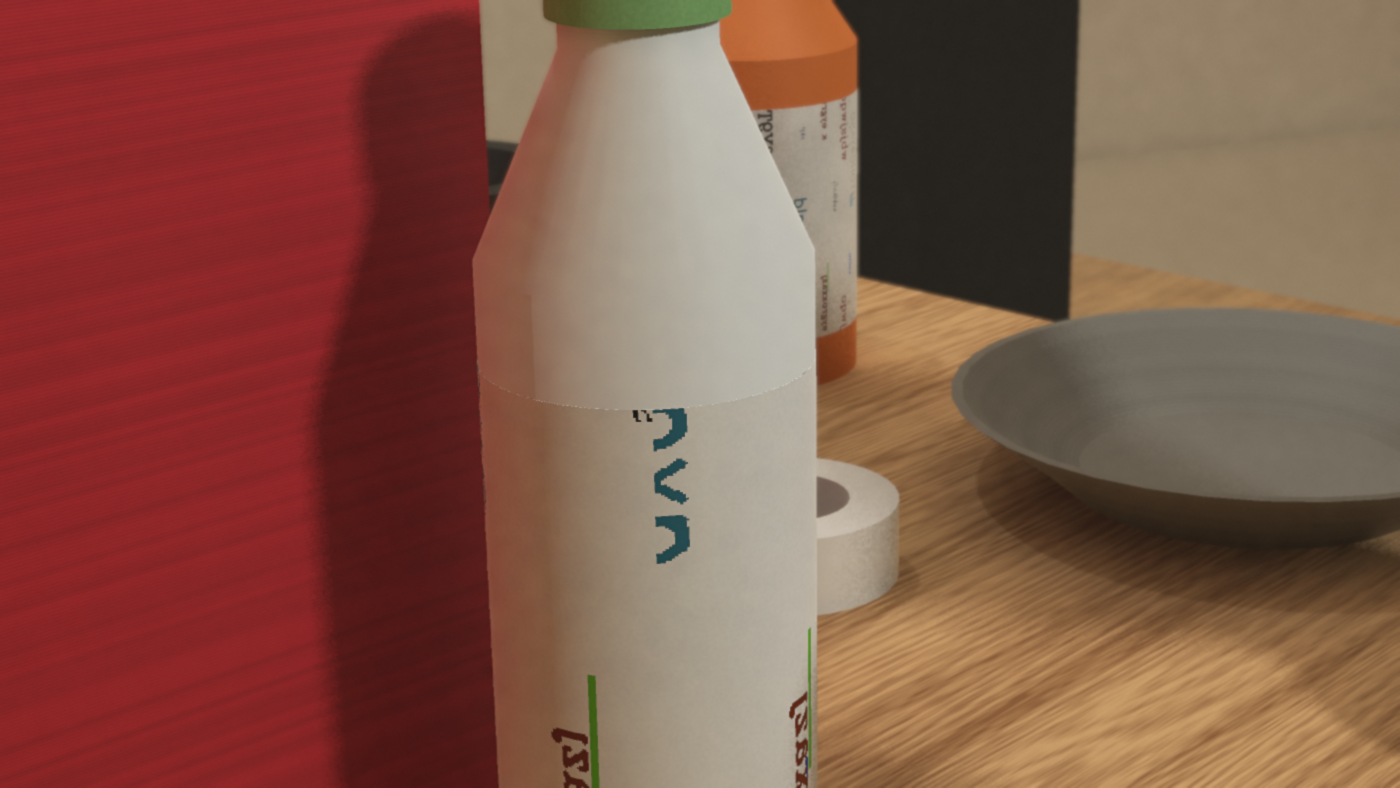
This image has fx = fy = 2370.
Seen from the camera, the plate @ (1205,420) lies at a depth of 0.655 m.
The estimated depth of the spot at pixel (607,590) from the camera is 0.379 m.
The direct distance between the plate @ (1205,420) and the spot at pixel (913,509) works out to 0.100 m.
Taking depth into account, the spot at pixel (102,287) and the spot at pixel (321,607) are 0.075 m apart.
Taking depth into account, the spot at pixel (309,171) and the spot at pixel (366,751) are 0.108 m apart.
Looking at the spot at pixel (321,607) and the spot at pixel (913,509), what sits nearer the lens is the spot at pixel (321,607).
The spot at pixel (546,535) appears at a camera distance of 0.381 m.
